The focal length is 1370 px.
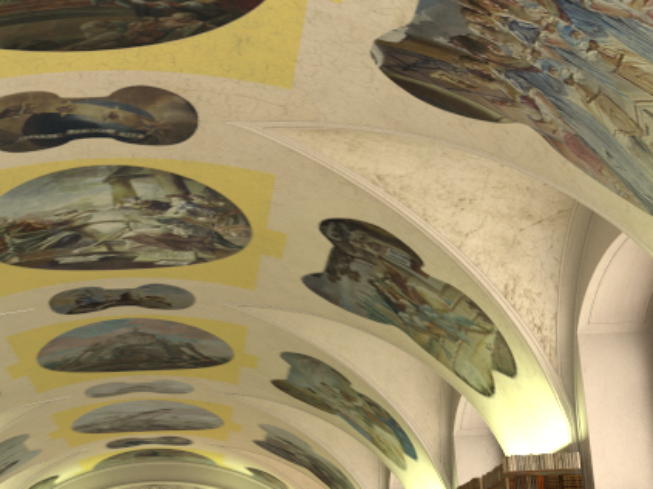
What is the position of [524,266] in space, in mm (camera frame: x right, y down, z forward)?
(2306, 264, 16526)

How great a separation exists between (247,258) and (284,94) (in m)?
6.04

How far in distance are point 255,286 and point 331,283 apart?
5.90 feet

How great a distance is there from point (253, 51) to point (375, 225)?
4.19 meters

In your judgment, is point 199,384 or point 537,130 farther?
point 199,384

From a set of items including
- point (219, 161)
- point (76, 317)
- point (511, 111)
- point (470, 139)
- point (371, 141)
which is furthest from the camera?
point (76, 317)

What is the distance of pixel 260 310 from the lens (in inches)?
892

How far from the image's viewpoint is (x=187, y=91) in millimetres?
14315

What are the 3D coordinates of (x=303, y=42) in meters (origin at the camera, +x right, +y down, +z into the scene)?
(-0.23, -1.87, 12.85)

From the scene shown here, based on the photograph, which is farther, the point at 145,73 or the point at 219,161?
the point at 219,161

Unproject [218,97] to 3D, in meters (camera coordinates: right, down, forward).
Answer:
(-1.14, -1.54, 14.40)

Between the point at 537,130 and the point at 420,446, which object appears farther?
the point at 420,446

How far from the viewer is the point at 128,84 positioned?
1415 centimetres

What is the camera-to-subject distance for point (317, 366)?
2479cm

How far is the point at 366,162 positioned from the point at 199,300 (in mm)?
7664

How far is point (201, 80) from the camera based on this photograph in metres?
14.0

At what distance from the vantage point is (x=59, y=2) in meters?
12.3

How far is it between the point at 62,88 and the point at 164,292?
8384 millimetres

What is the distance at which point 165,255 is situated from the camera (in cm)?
2013

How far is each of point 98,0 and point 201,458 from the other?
29.5m

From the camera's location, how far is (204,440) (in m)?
36.9

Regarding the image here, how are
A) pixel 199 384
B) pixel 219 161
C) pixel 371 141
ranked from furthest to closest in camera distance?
1. pixel 199 384
2. pixel 219 161
3. pixel 371 141

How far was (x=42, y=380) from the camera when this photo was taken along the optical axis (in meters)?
27.3
